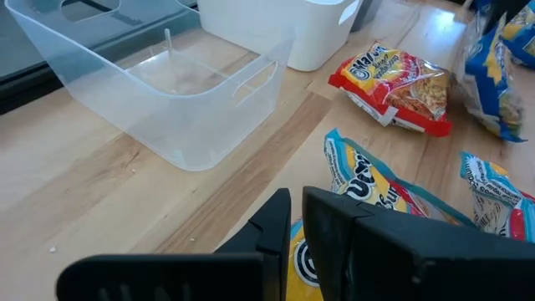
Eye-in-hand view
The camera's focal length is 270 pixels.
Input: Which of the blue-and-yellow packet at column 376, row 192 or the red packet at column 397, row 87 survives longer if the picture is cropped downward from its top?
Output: the blue-and-yellow packet
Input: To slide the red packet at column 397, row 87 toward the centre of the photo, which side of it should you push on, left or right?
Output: right
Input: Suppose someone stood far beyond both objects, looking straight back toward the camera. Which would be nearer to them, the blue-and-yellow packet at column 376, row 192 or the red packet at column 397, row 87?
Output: the red packet
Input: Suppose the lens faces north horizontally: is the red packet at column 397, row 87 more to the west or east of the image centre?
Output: east
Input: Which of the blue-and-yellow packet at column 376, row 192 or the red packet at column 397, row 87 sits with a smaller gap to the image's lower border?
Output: the blue-and-yellow packet
